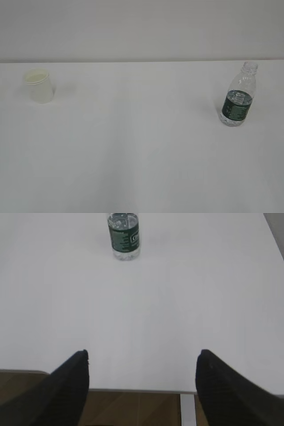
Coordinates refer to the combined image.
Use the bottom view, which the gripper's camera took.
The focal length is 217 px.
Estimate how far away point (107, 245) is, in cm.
51.1
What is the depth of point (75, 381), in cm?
9.6
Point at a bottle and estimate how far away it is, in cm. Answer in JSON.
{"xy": [124, 236], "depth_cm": 41.2}
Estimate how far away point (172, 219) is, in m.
0.558
